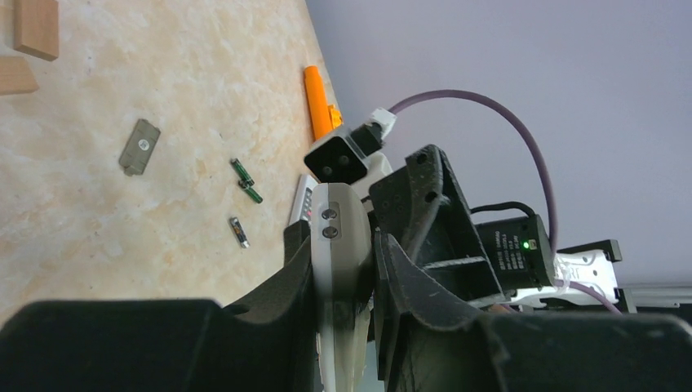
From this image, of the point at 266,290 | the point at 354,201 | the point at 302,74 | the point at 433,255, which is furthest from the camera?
the point at 302,74

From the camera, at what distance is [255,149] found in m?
0.509

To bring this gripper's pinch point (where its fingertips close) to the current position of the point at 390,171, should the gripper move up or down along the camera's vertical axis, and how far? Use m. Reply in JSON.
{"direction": "up", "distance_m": 0.039}

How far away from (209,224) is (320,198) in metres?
0.331

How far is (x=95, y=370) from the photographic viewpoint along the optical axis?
0.098ft

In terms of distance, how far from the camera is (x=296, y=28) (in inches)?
26.32

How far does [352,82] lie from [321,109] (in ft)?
0.640

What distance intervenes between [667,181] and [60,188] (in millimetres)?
936

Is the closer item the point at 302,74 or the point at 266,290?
the point at 266,290

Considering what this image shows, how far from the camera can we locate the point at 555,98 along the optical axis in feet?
2.239

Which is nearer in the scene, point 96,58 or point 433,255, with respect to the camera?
point 433,255

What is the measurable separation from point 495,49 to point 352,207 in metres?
0.688

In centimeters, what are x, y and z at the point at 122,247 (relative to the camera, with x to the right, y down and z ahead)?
(-21.1, 4.7, 32.2)

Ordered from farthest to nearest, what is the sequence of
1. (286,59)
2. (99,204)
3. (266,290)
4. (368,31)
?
(368,31) → (286,59) → (99,204) → (266,290)

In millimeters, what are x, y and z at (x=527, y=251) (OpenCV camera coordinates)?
(128, 41, 255)

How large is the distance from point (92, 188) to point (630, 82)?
82.4 cm

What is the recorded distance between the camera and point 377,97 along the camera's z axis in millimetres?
804

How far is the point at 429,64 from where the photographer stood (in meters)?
0.737

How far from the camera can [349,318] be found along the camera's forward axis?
112mm

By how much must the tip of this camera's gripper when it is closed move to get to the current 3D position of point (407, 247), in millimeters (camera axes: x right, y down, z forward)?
(27, 6, 23)

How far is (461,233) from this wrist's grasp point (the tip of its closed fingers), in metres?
0.086

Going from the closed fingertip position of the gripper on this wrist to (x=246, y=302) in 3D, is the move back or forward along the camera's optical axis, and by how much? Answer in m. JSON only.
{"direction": "back", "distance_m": 0.069}

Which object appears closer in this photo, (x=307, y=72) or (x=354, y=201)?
(x=354, y=201)

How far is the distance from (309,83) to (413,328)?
0.638 meters

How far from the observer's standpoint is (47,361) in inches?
1.19

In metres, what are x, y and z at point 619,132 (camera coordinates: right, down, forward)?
(0.514, -0.121, 0.668)

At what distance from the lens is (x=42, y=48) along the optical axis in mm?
278
